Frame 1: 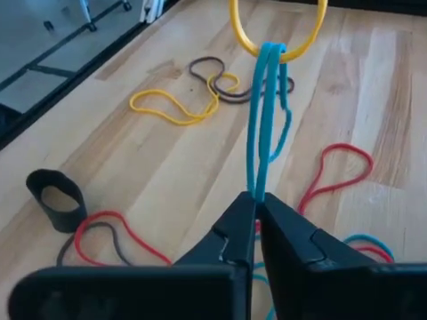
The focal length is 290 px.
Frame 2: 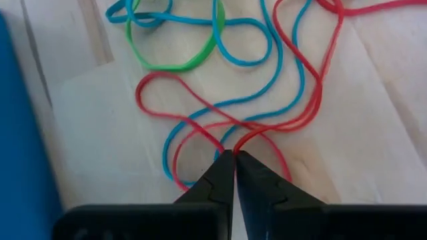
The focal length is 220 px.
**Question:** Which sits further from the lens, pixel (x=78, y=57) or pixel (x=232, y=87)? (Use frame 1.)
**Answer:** Pixel (x=78, y=57).

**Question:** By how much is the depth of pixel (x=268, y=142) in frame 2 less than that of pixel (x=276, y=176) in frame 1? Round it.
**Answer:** 10 centimeters.

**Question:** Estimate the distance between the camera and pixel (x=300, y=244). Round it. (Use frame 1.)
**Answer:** 7 centimeters.

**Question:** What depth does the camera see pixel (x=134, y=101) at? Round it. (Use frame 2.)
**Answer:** 12 centimeters.

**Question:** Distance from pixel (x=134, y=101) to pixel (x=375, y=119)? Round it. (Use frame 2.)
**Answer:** 13 centimeters.

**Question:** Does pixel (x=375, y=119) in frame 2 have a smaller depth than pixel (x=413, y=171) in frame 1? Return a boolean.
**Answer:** True

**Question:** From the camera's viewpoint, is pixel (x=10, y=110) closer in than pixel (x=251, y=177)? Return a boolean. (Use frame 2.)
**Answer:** False

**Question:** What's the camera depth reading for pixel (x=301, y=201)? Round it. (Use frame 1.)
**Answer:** 19 centimeters.

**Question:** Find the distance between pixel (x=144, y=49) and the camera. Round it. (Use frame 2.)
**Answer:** 12 centimeters.

